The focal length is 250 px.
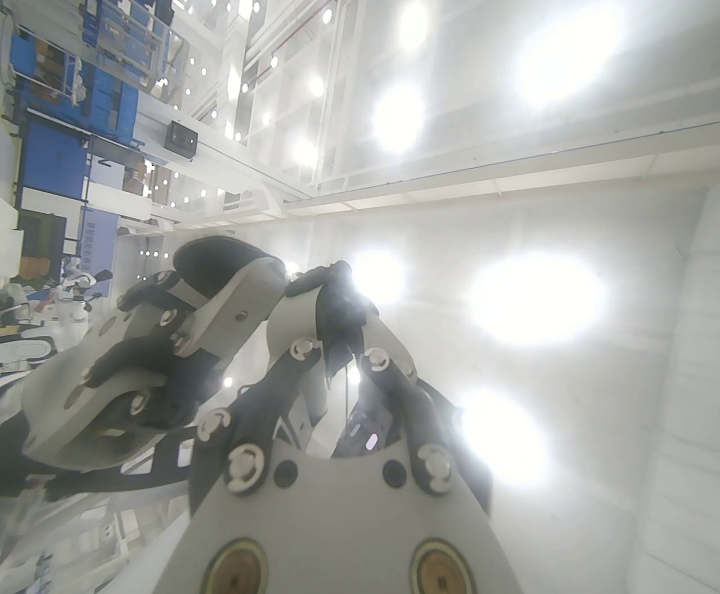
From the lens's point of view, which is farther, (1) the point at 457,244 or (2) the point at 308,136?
(2) the point at 308,136

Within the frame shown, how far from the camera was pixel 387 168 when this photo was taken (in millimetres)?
2980

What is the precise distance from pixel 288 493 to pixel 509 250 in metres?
2.581

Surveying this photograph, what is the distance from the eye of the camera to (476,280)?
2.321m

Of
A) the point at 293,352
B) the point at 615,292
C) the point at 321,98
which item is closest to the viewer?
the point at 293,352

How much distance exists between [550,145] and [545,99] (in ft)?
1.480

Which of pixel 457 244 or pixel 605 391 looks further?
pixel 457 244

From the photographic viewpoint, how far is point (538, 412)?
1966mm

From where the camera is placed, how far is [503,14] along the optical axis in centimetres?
236.6

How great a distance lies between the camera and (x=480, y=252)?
2350mm

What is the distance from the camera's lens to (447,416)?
94 mm

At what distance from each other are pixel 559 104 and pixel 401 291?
6.393ft

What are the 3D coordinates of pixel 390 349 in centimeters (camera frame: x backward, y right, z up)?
(-11.2, 2.0, -2.4)

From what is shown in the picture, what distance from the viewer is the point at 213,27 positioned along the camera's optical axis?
5863mm

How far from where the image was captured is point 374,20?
333.2 centimetres

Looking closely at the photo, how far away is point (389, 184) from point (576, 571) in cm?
334.6

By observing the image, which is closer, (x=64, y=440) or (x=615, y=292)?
(x=64, y=440)

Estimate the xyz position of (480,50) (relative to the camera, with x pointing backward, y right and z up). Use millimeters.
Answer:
(-2495, 1330, 2430)

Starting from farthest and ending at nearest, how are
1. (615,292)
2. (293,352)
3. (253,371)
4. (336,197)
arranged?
(253,371) → (336,197) → (615,292) → (293,352)

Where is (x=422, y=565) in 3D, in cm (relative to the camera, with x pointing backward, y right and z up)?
(-5.1, 1.6, -5.5)

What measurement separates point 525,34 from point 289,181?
2772 mm

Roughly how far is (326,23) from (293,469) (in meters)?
5.588

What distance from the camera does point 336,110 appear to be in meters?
3.616
